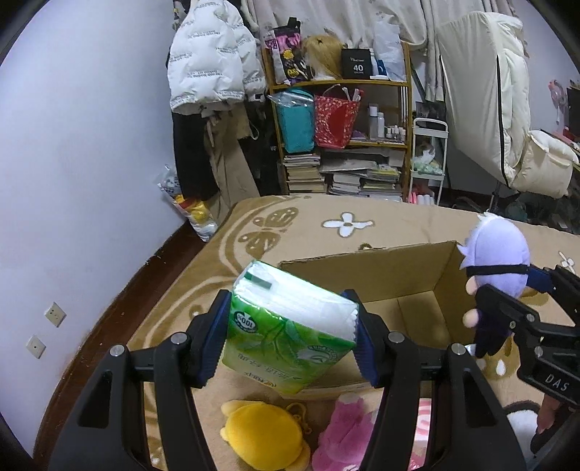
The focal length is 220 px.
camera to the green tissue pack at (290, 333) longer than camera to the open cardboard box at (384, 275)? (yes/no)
no
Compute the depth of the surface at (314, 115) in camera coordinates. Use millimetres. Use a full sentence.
The range from the camera to the surface at (314, 115) is 933 mm.
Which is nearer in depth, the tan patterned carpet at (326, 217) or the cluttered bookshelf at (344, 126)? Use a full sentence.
From the camera's viewpoint, the closer of the tan patterned carpet at (326, 217) and the cluttered bookshelf at (344, 126) is the tan patterned carpet.
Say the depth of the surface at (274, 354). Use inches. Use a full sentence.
The surface at (274, 354) appears at a camera distance of 4.1 in.
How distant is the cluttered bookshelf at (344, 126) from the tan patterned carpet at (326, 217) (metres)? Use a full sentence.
Measured in 3D, the distance from the tan patterned carpet at (326, 217) to the cluttered bookshelf at (344, 126) is 0.635 m.
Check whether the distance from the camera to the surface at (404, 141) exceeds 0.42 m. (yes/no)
yes
